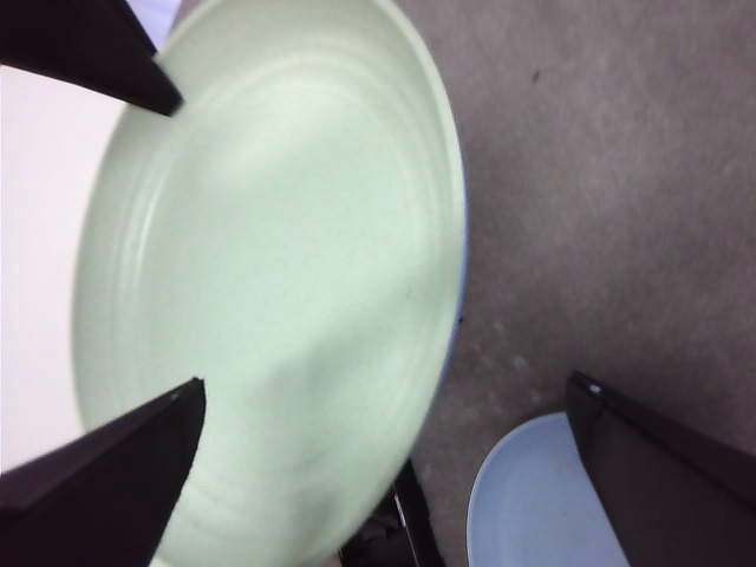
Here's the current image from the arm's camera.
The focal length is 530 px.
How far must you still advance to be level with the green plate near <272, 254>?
approx. 8.0cm
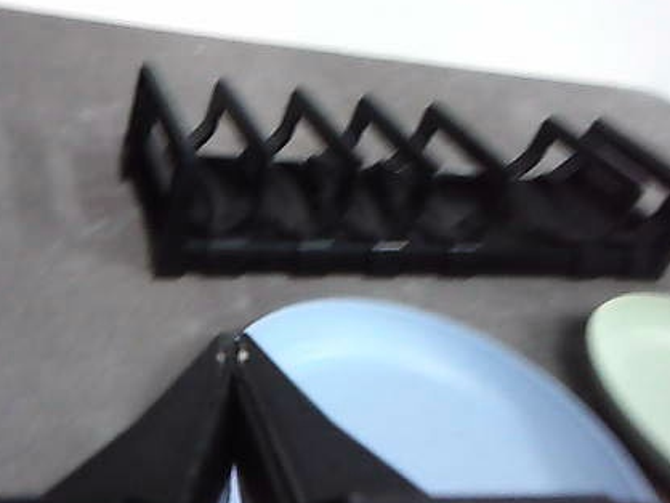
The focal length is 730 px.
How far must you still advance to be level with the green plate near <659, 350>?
approx. 28.9cm
